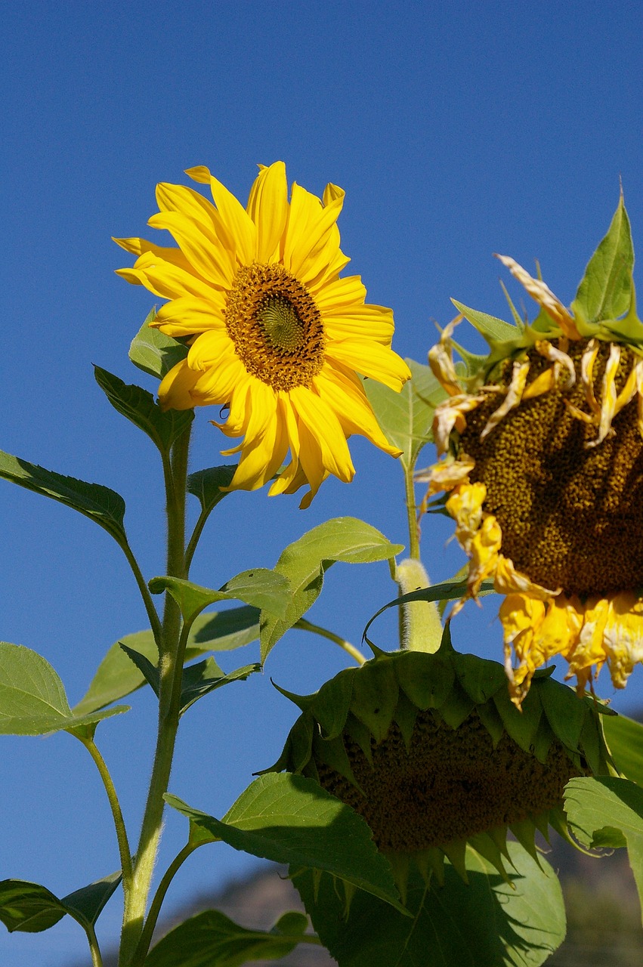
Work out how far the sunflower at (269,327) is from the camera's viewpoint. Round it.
It's roughly 1.01 m from the lens.
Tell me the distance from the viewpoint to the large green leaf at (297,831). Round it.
Roughly 0.90 m from the viewpoint.
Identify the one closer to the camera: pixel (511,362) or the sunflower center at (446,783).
Pretty sure it's pixel (511,362).
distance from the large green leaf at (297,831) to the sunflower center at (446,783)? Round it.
The distance is about 0.15 m.
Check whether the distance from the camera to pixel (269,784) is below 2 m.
yes
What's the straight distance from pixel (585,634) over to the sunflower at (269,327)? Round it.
Somewhere around 0.30 m.
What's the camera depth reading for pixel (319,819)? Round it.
0.90 m.
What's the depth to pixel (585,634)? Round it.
About 0.84 m.
